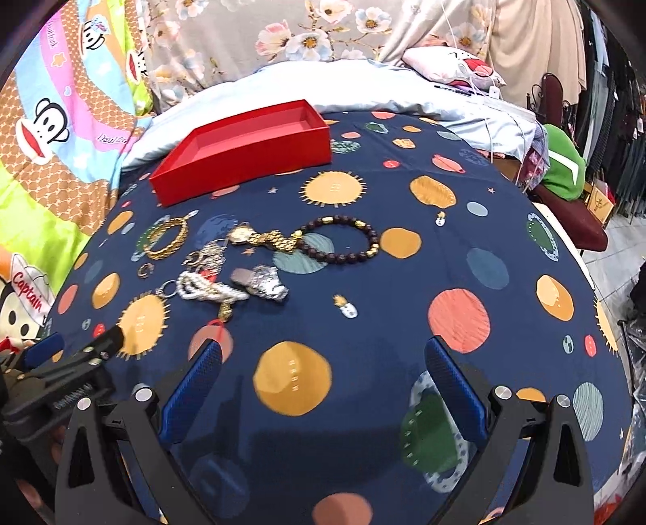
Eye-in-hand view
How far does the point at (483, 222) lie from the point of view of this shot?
21 cm
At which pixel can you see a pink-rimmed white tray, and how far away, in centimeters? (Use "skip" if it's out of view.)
skip
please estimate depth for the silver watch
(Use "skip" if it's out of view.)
17 cm
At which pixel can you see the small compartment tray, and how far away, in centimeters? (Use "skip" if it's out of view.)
skip
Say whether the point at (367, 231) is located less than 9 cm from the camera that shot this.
no
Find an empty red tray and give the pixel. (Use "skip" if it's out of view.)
(242, 150)
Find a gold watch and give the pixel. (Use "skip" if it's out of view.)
(263, 236)
